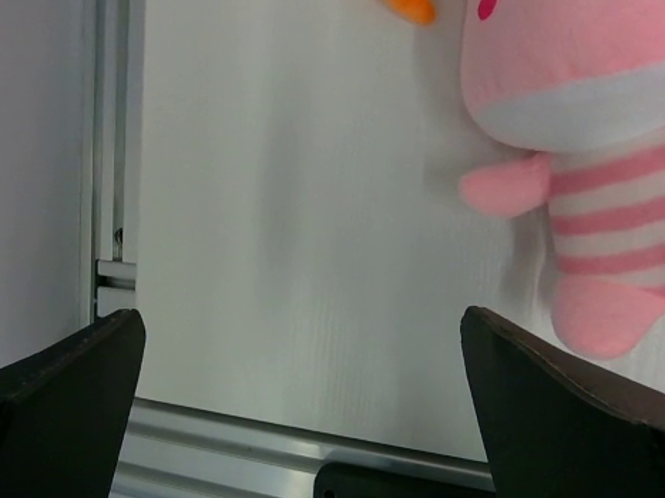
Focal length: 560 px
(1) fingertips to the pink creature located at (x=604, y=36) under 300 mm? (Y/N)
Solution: Y
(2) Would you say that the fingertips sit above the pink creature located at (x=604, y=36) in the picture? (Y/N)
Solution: N
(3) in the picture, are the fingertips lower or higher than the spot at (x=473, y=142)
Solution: lower
